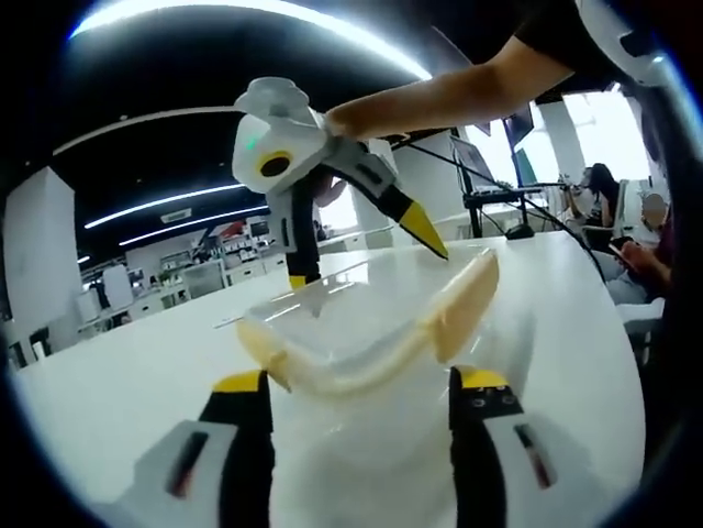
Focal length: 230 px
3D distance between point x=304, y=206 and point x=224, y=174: 474 centimeters
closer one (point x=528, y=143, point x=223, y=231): point x=528, y=143
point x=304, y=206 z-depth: 21 centimeters
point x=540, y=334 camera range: 15 centimeters
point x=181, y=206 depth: 453 centimeters
